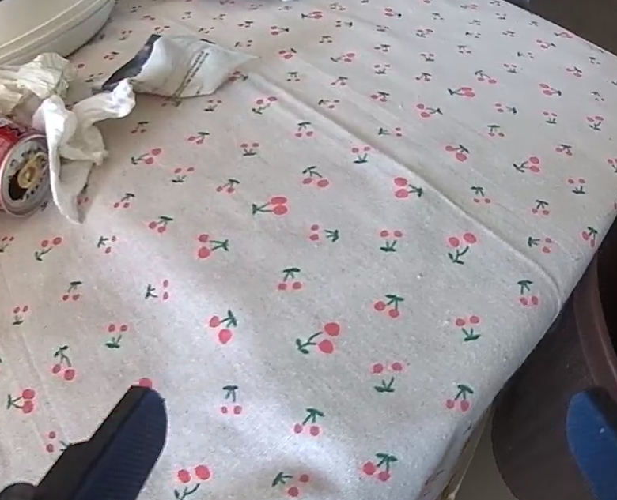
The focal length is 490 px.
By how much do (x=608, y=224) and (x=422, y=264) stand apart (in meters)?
0.113

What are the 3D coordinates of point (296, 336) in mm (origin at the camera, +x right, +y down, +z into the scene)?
(-5, 34, 190)

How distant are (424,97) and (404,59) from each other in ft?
0.161

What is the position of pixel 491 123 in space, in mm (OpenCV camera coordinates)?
(108, -76, 269)

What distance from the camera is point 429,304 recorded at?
195 mm

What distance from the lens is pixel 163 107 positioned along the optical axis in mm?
294

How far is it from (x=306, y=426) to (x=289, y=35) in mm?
291

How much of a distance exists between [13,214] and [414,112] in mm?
241

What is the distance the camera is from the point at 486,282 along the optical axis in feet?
0.655

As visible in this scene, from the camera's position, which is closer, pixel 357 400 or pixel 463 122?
pixel 357 400

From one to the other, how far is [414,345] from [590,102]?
0.229 metres

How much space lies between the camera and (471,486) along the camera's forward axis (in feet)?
1.403

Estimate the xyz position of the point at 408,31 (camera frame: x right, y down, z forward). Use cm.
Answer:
(7.4, -17.1, 34.6)

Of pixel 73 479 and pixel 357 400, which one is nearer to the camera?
pixel 73 479

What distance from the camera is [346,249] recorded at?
215 millimetres

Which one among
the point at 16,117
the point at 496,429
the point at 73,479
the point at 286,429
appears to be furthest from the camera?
the point at 496,429

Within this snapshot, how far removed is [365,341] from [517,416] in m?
0.267

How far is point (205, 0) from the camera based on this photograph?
0.396 metres

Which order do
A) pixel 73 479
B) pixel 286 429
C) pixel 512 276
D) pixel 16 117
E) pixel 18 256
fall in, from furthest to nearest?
pixel 16 117 → pixel 18 256 → pixel 512 276 → pixel 286 429 → pixel 73 479

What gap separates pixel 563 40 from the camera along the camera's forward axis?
1.113 feet

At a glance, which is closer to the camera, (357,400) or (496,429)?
(357,400)

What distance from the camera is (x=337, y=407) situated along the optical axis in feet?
0.560

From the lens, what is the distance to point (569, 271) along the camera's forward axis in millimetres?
204
